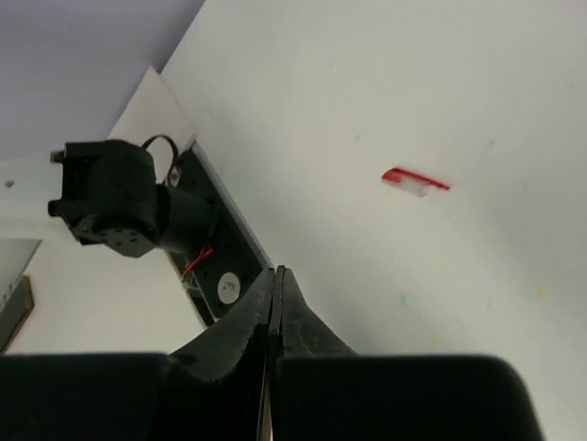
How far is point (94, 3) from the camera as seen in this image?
520mm

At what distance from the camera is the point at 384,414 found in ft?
0.101

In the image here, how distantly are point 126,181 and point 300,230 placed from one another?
14.6cm

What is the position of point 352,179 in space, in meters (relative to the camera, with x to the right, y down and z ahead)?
(0.047, -0.033, 0.339)

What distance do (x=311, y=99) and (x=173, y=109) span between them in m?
0.229

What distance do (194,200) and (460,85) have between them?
24.8 centimetres

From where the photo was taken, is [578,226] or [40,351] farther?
[40,351]

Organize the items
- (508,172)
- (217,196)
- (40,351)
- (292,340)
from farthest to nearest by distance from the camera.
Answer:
(40,351) → (217,196) → (508,172) → (292,340)

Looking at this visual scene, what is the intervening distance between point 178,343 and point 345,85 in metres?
0.304

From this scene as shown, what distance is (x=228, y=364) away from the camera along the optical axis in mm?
70

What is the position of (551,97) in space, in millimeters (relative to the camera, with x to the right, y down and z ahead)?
(158, -75, 257)

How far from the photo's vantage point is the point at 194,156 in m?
0.480

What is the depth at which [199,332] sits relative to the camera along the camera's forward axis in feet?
1.384

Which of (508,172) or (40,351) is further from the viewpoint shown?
(40,351)

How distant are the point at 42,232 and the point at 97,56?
1.095 ft

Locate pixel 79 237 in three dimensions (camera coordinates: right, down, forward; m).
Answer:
(-0.170, 0.013, 0.334)

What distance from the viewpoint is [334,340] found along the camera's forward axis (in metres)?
0.085

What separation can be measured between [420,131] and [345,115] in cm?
7.2

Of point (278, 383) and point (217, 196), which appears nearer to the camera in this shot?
point (278, 383)

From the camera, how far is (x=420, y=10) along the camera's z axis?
0.330 metres

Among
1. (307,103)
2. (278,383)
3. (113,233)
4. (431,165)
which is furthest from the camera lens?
(307,103)

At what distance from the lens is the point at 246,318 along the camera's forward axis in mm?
98

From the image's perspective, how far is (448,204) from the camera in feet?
0.932
